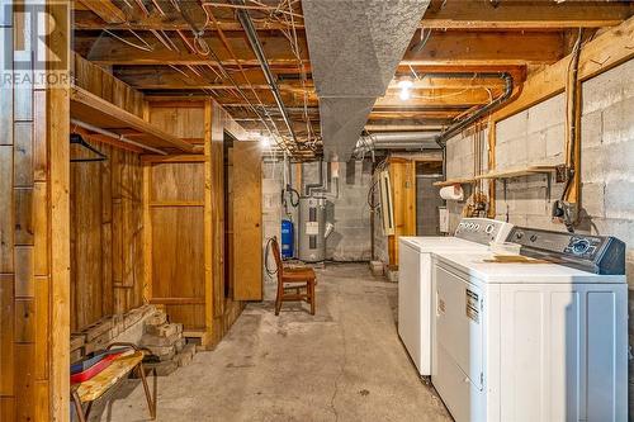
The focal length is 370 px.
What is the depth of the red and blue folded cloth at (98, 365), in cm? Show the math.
Edges: (70, 377), (122, 351)
Real span ≈ 29.8 cm
Span in pixels = √((122 - 70)² + (377 - 351)²) = 58 px
Distance = focal length × real span / span in pixels = 370 × 29.8 / 58 = 190.1 cm
